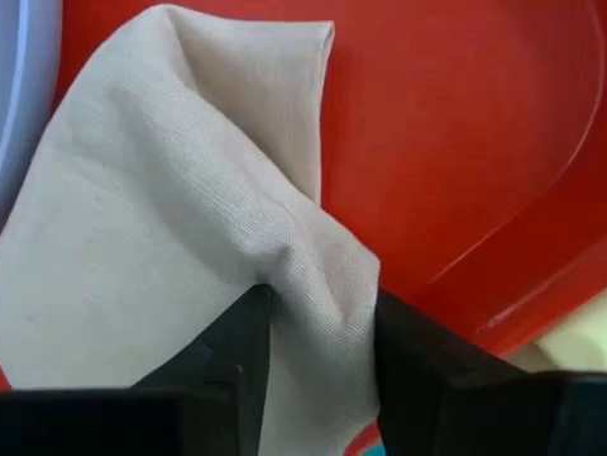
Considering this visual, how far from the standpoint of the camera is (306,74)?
0.382ft

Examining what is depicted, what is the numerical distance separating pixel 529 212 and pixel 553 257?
0.016 m

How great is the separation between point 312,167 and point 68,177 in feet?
0.264

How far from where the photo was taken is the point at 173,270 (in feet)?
0.419

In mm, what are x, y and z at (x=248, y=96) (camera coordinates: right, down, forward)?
(-17, -40, 124)

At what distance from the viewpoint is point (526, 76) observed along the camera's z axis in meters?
0.117

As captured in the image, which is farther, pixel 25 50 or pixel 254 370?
pixel 25 50

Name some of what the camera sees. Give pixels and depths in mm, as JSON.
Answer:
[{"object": "tan woven cloth napkin", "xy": [163, 217], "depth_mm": 125}]

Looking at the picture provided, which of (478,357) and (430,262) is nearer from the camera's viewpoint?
(478,357)

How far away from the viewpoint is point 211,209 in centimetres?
11.0

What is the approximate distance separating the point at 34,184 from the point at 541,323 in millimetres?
155

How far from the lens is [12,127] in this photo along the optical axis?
11.9cm

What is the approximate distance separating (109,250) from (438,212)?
10.5cm

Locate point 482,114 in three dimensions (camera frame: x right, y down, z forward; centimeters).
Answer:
(5.1, -3.2, 12.0)

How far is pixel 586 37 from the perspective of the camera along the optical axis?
0.366 feet

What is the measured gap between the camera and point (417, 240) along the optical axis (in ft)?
0.421

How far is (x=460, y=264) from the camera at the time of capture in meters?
0.125

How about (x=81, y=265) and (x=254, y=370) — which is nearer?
(x=254, y=370)
